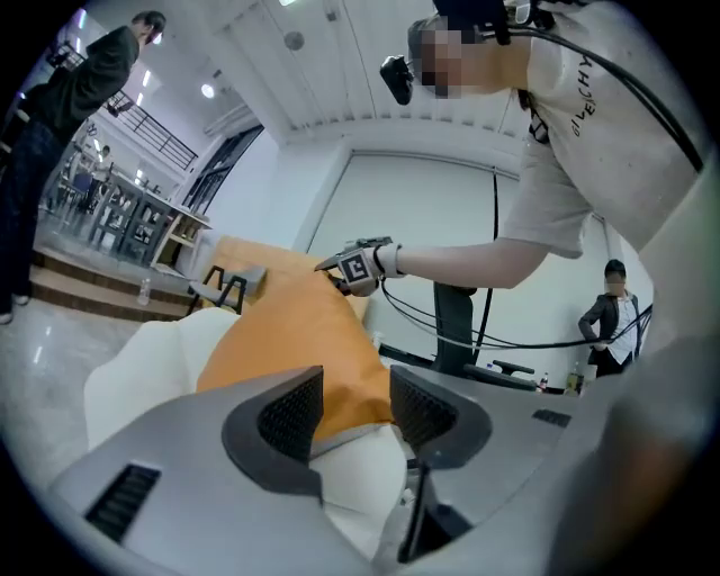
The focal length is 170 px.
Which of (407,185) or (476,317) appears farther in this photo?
(407,185)

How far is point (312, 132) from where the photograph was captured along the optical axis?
1798 mm

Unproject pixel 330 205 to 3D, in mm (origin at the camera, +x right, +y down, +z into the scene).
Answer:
(-318, -883, 1768)

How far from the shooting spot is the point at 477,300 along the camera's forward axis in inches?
46.28

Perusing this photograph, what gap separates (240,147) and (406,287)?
5868mm

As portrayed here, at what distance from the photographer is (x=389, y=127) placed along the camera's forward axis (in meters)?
1.466

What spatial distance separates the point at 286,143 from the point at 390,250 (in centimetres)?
297.4

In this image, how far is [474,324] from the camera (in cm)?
114.4

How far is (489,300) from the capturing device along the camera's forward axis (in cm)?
114.5

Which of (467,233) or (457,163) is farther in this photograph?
(457,163)

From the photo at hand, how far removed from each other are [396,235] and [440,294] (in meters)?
0.885

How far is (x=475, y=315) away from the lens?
1157 millimetres

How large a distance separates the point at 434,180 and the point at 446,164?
0.303 meters

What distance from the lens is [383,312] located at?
135.7 cm

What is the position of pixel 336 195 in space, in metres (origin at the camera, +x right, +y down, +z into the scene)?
(-0.248, -1.014, 1.779)

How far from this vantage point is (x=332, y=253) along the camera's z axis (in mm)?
1608

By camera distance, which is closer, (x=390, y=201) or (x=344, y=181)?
(x=390, y=201)

